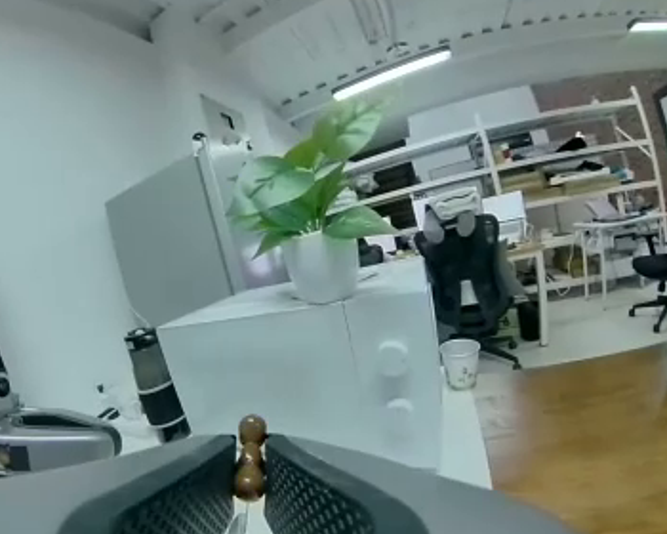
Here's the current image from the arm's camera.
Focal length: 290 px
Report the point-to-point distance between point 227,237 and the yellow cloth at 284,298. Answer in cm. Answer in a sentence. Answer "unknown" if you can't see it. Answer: unknown
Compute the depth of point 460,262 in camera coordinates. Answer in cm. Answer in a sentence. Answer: Point 460,262 has a depth from the camera of 181.0 centimeters.
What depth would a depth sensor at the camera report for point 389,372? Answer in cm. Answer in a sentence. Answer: In camera coordinates, point 389,372 has a depth of 32.3 centimeters.
